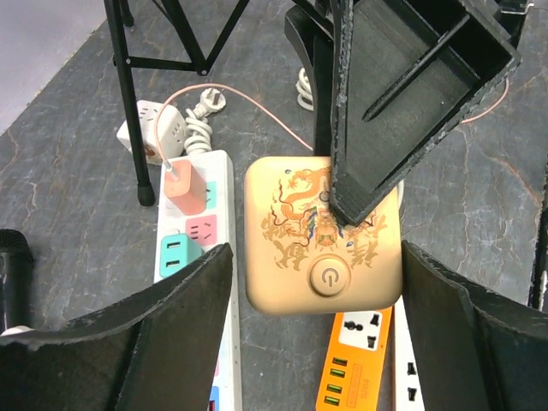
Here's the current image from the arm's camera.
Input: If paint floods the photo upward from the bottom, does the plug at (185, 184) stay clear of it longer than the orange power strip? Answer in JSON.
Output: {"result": "yes"}
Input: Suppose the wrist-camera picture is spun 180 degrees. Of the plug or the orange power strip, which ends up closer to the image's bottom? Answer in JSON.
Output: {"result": "the plug"}
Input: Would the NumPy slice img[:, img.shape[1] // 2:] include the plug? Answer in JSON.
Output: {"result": "no"}
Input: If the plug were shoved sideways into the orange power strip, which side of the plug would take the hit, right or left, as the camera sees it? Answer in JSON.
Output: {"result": "right"}
